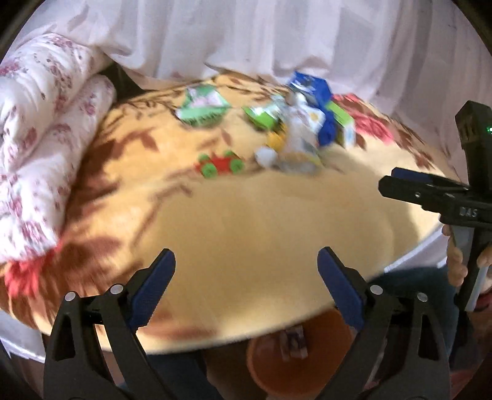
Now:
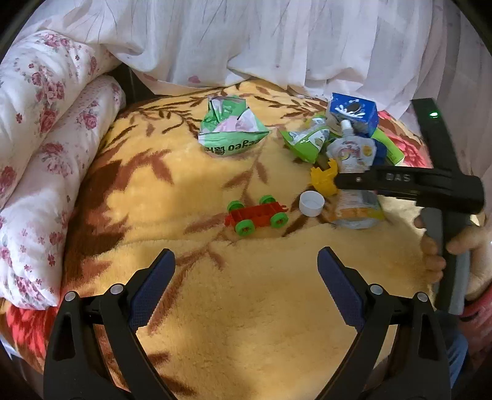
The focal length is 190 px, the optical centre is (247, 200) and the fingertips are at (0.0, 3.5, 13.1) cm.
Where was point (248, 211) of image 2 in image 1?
[213, 161]
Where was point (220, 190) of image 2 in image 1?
[193, 152]
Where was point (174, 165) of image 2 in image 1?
[158, 137]
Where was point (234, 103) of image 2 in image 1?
[206, 88]
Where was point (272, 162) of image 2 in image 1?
[236, 131]
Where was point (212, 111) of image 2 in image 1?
[188, 97]
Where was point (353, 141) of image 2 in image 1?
[302, 108]
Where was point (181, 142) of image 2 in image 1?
[165, 121]
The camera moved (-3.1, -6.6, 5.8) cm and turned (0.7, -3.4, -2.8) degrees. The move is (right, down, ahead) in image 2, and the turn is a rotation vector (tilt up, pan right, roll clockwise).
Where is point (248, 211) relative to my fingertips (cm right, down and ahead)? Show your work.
Same point in image 1: (213, 161)
Lens distortion: small
With the camera's turn undone = (213, 161) rotated by (-0.7, 3.4, 2.8) degrees = (226, 162)
Parallax in y = 162 - 211 = -49 px
Pixels from centre = 162 - 200 = -38 px
Depth = (focal length · move down - pixels from centre · move ahead) / parallax = (190 · (-6.6) - (-38) · 5.8) / (-49) = (-1254 - (-220.4)) / (-49) = -1033.6 / (-49) = 21.1 cm
Right of the camera = (x - centre x) · depth / focal length = (248 - 247) · 21.1 / 190 = 0.1 cm
Down from the camera = (y - centre y) · depth / focal length = (211 - 200) · 21.1 / 190 = 1.2 cm
Offset = (right, down, depth) - fingertips = (0.1, 1.2, 21.1) - (0.0, 3.5, 13.1) = (0.1, -2.3, 8.0) cm
Between the fingers? no
